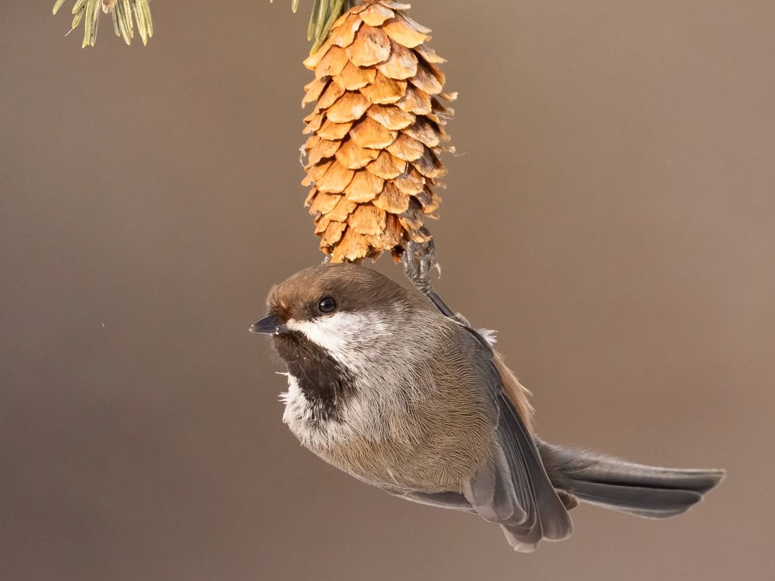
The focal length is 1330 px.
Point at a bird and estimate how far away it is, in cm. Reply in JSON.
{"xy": [440, 409], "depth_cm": 34.3}
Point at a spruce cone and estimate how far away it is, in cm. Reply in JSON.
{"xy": [373, 132], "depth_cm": 30.3}
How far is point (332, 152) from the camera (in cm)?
30.9
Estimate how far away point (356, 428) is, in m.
0.33
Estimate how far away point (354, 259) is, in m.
0.31
